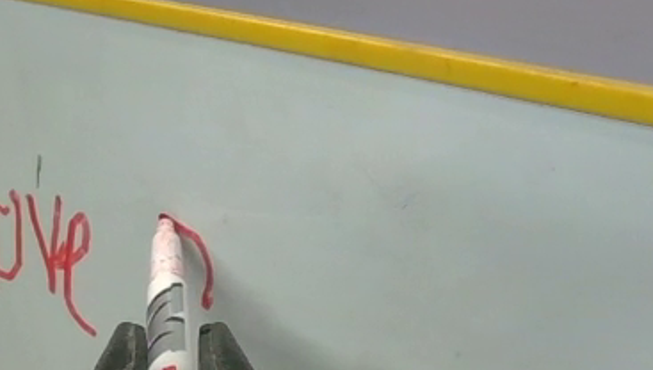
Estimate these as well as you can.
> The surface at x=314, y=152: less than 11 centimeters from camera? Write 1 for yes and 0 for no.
0
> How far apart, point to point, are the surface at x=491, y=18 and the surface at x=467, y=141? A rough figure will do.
approximately 39 centimeters
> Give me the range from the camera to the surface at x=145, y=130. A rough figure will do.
approximately 21 centimeters
